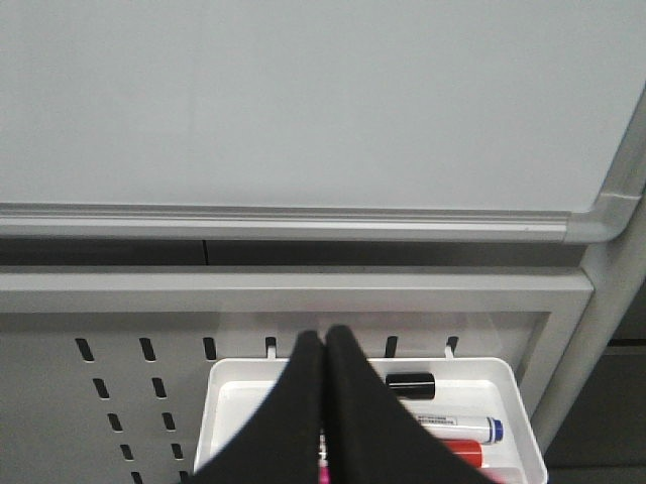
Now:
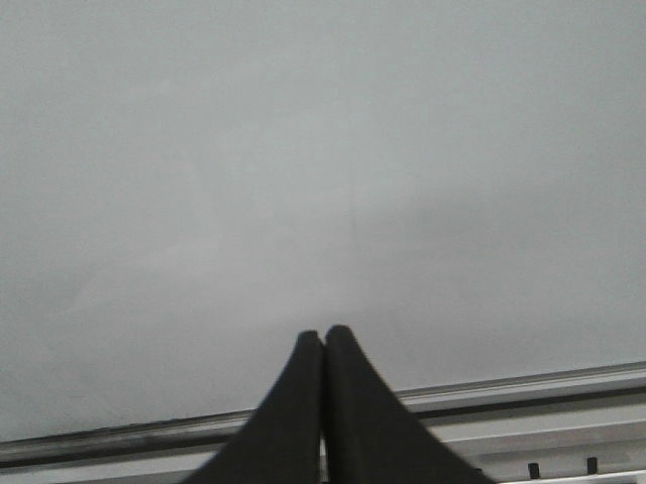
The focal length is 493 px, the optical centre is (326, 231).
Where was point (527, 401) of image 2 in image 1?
[342, 254]
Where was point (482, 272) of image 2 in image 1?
[331, 34]
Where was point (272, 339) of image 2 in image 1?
[24, 78]
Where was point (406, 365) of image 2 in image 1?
[212, 166]
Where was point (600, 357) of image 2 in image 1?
[430, 197]
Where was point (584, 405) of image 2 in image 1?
[399, 269]
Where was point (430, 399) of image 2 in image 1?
[234, 222]
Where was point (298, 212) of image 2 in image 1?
out of view
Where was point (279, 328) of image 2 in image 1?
[37, 60]
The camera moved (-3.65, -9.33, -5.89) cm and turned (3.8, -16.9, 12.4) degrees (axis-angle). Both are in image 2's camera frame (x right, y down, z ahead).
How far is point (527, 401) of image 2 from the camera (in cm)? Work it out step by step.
Same point in image 1: (342, 254)
Lens distortion: small
Corrected for the turn = (342, 254) rotated by (-3.8, 16.9, -12.4) degrees = (501, 268)
Parallax in y = 268 − 401 = -133 px
Pixels from centre = 268 − 231 = 37 px
Depth = (focal length × move down − pixels from centre × move ahead) / parallax = (493 × (-9.33) − 37 × (-5.89)) / (-133) = (-4599.69 − (-217.93)) / (-133) = -4381.76 / (-133) = 32.9 cm
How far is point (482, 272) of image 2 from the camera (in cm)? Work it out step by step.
Same point in image 1: (331, 34)
Lens distortion: small
Corrected for the turn = (331, 34) rotated by (-3.8, 16.9, -12.4) degrees = (438, 53)
Parallax in y = 53 − 272 = -219 px
Pixels from centre = 53 − 231 = -178 px
Depth = (focal length × move down − pixels from centre × move ahead) / parallax = (493 × (-9.33) − (-178) × (-5.89)) / (-219) = (-4599.69 − 1048.42) / (-219) = -5648.11 / (-219) = 25.8 cm
